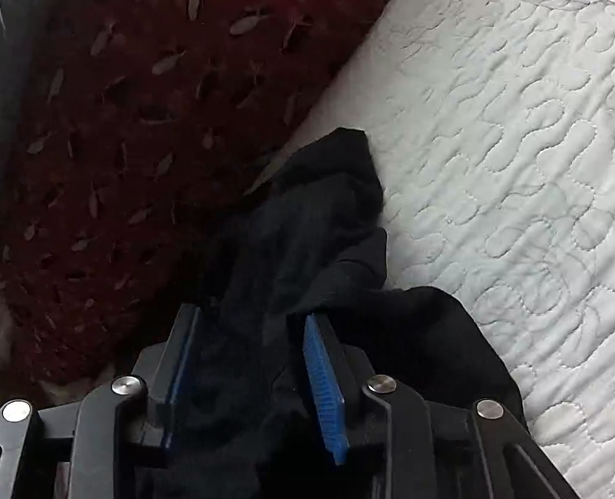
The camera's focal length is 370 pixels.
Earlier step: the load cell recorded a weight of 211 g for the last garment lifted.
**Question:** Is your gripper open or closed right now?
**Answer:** It is open.

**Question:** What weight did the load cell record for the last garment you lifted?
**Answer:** The load cell recorded 211 g for the last garment.

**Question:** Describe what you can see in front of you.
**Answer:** A crumpled piece of black fabric lies beneath my gripper, on a white quilted surface with a winding stitched pattern. To the left is a dark red, cushion-like item covered in small leaf-like marks. My gripper's dark fingers, with blue pads, reach in from the bottom of the view.

**Question:** What's the distance to the big red patterned cushion seen at (179, 82) from the camera position? (Unit: mm)
**Answer:** 365

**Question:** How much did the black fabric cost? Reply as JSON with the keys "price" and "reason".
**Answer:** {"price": null, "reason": "The photo doesn't show what the black fabric cost, so I can't tell."}

